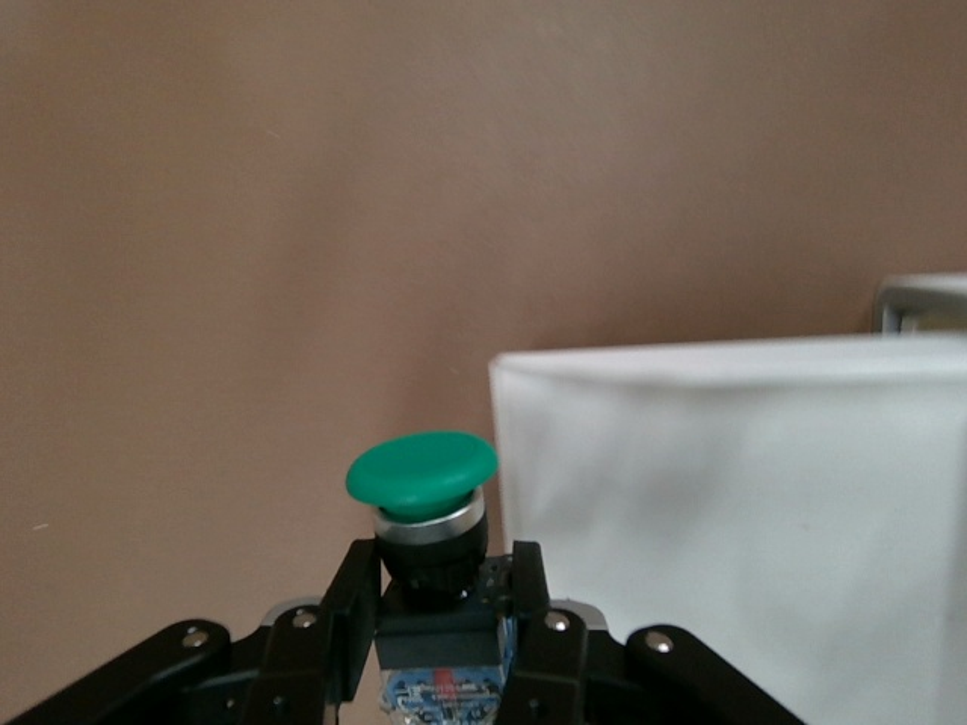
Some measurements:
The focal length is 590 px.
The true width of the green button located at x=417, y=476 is 1.4 inches.
